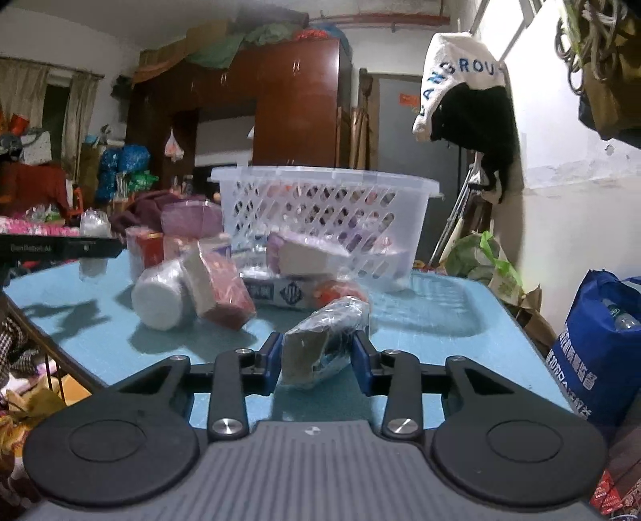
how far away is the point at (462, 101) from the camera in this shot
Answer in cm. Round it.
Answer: roughly 105 cm
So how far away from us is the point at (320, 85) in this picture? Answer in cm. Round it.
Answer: roughly 226 cm
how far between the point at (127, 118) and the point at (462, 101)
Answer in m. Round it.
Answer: roughly 3.84 m
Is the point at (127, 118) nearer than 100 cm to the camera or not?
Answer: no
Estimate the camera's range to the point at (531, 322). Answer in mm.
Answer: roughly 567 mm
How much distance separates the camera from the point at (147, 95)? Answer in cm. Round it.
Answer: roughly 274 cm
